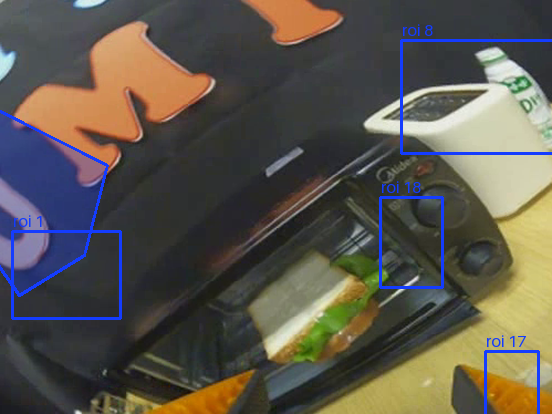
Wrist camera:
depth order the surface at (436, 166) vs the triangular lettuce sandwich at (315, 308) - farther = the triangular lettuce sandwich at (315, 308)
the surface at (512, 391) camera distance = 9.2 cm
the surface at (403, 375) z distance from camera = 27.2 cm
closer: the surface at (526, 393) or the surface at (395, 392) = the surface at (526, 393)
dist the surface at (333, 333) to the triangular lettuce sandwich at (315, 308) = 3.0 cm
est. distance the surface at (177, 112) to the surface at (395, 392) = 61.8 cm
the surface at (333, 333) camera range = 25.7 cm
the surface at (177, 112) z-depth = 64.7 cm
